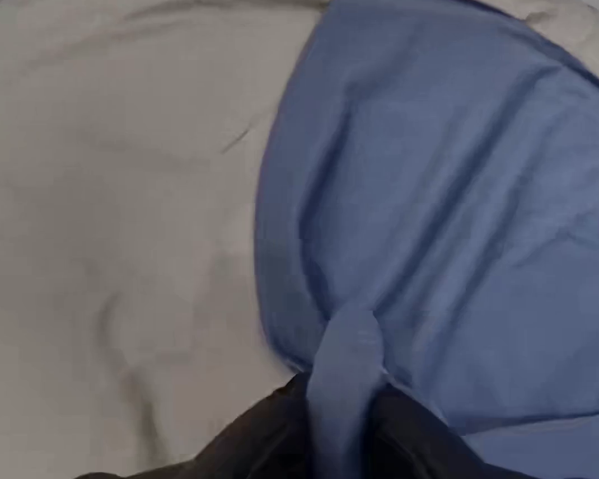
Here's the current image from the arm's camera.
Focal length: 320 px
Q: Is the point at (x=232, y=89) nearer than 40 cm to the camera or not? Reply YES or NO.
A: YES
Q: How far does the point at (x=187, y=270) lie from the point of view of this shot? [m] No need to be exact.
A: roughly 0.13 m
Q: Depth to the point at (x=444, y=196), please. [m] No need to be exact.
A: roughly 0.16 m
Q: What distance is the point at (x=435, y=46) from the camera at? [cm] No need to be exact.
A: roughly 22 cm
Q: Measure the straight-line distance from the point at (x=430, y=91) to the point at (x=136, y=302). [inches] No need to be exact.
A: roughly 8 in
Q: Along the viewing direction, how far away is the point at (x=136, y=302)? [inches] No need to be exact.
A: roughly 5 in
